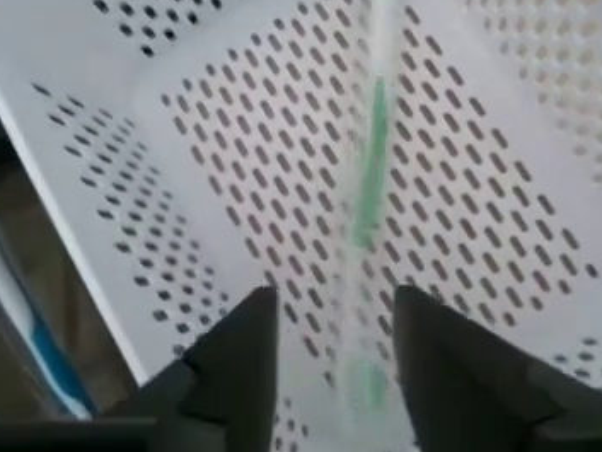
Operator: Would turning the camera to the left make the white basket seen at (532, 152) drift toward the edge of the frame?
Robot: Yes
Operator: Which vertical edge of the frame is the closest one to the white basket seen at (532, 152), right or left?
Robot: Right
